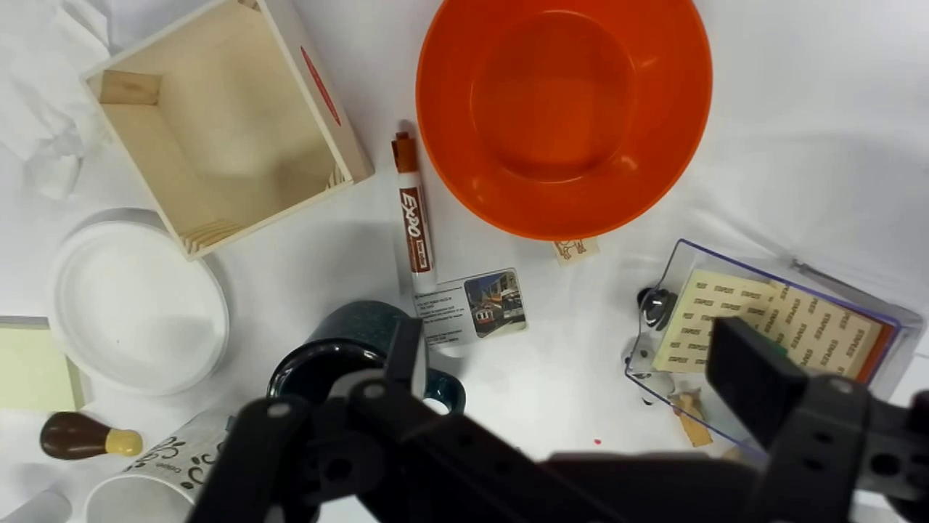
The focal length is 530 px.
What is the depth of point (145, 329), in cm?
45.3
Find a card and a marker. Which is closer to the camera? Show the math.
Card: at (469, 313), depth ≈ 43.3 cm
Marker: at (404, 144), depth ≈ 38.3 cm
Depths: 38.3 < 43.3
Closer to the camera: marker
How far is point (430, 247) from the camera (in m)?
0.41
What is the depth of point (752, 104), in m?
0.37
